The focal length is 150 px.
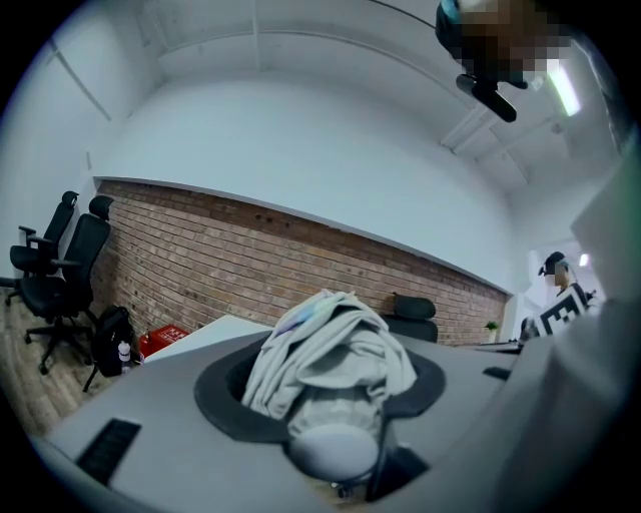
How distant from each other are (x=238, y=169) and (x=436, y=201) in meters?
1.450

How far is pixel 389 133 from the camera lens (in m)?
1.032

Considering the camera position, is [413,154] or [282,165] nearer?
[282,165]

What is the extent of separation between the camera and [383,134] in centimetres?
101.7

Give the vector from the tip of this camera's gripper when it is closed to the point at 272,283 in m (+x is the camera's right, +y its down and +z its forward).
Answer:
(-0.285, 0.106, 0.756)

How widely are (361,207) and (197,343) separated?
1.028 m

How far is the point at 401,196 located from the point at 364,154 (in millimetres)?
401

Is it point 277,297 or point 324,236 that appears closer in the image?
point 277,297

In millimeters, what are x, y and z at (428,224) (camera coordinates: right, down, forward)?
(787, -227, 952)

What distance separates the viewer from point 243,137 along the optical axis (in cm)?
82.7

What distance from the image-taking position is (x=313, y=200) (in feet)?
2.725

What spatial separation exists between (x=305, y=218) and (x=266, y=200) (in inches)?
9.75

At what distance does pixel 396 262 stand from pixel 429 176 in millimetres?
812

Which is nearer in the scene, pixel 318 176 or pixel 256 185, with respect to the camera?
pixel 256 185

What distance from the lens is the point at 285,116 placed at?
0.903m

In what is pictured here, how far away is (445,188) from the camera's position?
1.054m

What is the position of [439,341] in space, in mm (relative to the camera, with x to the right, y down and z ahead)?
(1022, 730, 995)

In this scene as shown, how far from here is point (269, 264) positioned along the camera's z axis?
88.0 centimetres

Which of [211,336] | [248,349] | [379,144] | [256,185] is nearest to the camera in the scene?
[248,349]

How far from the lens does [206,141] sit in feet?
2.571

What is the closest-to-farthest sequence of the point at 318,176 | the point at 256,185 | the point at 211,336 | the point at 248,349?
the point at 248,349 < the point at 211,336 < the point at 256,185 < the point at 318,176

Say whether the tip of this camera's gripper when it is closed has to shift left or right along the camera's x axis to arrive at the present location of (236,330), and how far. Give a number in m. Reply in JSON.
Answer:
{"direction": "left", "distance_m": 0.415}

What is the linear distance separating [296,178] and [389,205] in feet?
1.990

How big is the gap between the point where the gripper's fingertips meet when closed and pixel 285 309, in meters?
0.816

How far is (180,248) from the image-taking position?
79.7 centimetres

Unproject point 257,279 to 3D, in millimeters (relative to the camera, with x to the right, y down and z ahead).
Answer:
(-367, 136, 856)

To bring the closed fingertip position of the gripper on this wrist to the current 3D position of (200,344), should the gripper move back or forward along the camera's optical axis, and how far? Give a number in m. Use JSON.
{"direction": "forward", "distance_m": 0.308}
